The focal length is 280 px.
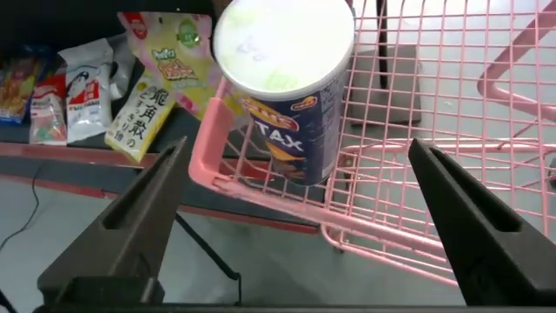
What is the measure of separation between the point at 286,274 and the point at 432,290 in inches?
15.65

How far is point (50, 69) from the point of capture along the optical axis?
0.736m

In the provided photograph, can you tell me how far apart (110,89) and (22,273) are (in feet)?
3.686

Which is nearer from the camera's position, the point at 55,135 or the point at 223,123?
the point at 223,123

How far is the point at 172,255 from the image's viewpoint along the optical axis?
39.64 inches

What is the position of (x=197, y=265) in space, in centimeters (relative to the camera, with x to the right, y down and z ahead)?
(-26.8, 36.8, 95.8)

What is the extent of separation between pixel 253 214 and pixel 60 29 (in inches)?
27.39

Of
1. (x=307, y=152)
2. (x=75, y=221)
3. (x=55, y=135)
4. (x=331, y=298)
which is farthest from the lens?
(x=75, y=221)

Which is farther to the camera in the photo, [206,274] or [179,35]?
[206,274]

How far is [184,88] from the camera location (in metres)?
0.435

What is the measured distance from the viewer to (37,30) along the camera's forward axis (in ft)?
2.430

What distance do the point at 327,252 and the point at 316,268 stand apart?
0.187 feet

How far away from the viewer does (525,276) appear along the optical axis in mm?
63

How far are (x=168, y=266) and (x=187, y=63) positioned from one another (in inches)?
33.64

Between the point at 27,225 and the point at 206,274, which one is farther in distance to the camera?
the point at 27,225

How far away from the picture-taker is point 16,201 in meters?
1.341

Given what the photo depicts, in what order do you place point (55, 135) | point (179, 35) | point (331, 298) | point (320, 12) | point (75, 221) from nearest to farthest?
point (320, 12), point (179, 35), point (55, 135), point (331, 298), point (75, 221)

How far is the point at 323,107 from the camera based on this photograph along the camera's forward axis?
0.499 ft

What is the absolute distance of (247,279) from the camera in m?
0.906

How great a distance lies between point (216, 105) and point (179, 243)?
0.885 meters

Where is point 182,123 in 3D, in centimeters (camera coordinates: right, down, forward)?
(-18.1, -6.3, 54.2)

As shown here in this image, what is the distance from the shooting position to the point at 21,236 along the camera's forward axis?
1272mm

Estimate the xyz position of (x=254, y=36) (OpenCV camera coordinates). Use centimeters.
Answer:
(-1.1, -5.8, 13.8)
